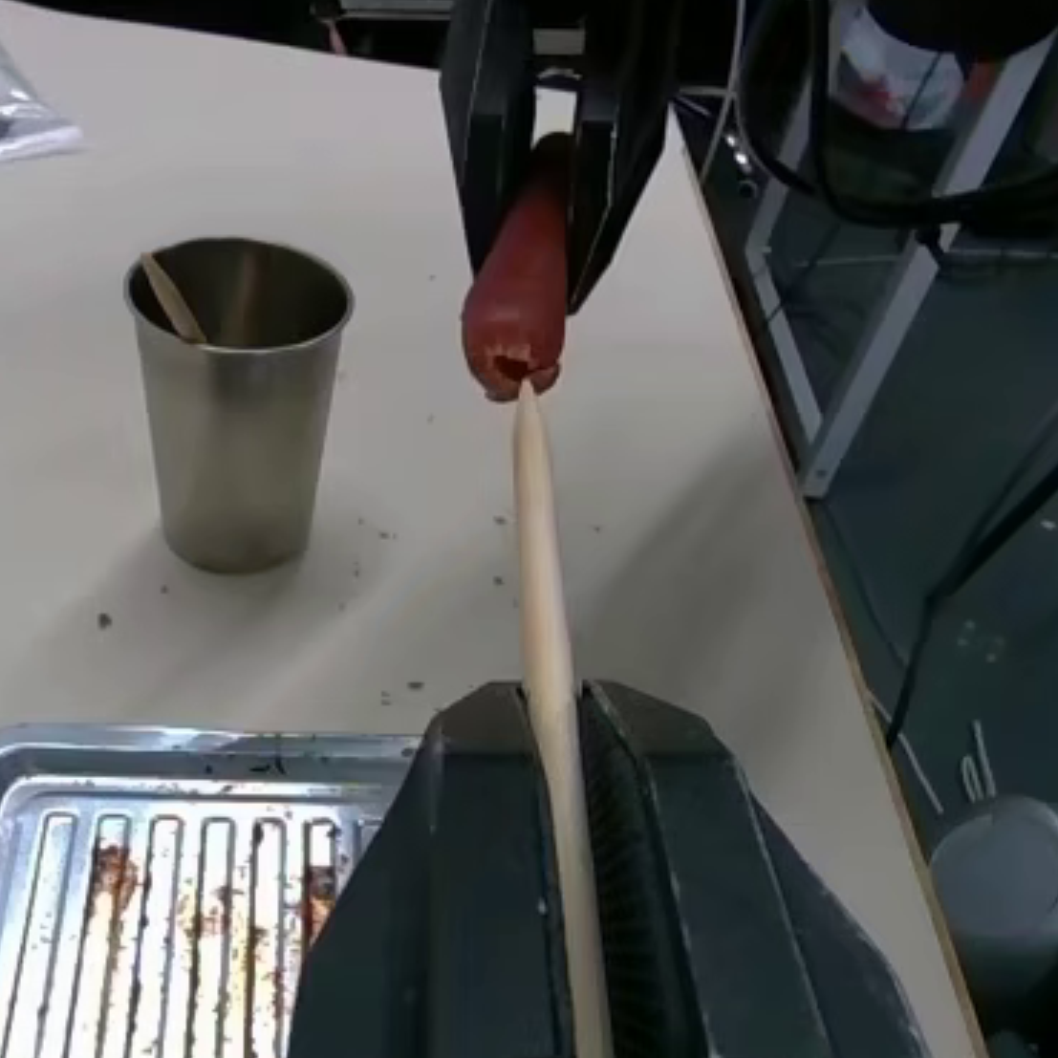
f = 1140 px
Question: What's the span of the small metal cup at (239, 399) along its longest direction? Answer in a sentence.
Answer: I make the small metal cup at (239, 399) about 3.7 inches.

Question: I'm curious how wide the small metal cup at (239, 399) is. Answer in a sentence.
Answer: It's about 1.9 inches across.

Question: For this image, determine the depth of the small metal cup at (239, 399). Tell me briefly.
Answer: Estimated at 11.4 inches.

